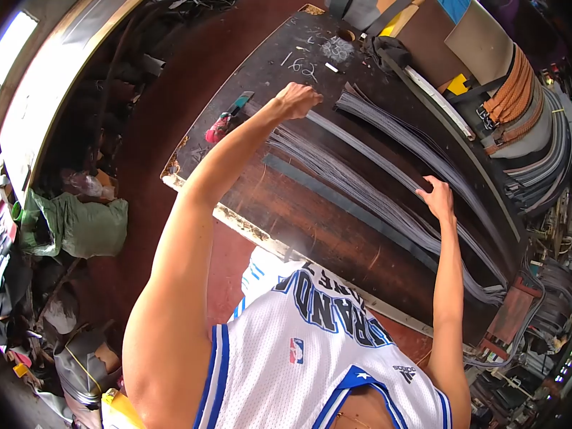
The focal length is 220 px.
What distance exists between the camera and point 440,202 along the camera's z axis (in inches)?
17.70

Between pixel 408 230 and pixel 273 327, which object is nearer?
pixel 273 327

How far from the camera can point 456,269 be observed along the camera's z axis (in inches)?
14.16

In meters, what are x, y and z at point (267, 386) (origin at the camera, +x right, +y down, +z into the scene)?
(-0.016, 0.147, 0.146)

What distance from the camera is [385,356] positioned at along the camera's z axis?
9.11 inches

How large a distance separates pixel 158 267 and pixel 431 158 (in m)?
0.709

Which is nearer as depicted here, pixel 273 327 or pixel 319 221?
pixel 273 327

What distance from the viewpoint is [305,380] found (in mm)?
163

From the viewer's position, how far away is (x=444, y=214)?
1.436 feet

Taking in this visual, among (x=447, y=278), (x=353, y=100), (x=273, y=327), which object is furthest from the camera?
(x=353, y=100)

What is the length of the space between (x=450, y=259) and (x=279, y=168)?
1.542 feet

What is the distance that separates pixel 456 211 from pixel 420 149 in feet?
0.845

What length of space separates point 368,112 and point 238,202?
0.425 metres

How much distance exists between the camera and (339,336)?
0.817 feet

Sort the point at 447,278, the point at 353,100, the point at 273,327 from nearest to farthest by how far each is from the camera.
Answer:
the point at 273,327 < the point at 447,278 < the point at 353,100

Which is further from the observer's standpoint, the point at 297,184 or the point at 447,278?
the point at 297,184

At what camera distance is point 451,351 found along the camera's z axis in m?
0.229

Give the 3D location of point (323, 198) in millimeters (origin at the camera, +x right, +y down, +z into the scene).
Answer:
(98, -42, 567)

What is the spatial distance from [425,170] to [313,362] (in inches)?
25.68

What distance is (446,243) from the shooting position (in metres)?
0.409

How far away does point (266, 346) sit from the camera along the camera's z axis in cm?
18.5

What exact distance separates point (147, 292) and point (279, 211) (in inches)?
16.41

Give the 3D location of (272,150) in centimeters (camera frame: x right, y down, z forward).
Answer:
(-3.5, -16.4, 54.6)
